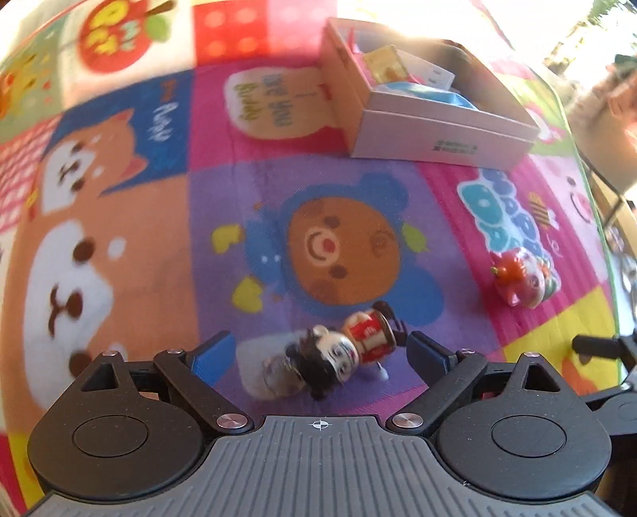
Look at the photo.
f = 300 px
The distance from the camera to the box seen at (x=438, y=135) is 0.22 m.
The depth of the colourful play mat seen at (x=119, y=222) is 0.19 m.
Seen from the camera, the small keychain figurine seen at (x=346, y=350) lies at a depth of 0.13 m.
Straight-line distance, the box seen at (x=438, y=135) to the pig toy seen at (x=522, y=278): 0.13 m.
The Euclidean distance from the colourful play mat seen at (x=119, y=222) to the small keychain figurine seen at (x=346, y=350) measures 0.19 m.
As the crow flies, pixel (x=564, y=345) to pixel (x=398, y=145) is 0.23 m.
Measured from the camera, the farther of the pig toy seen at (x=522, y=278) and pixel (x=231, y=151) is pixel (x=231, y=151).
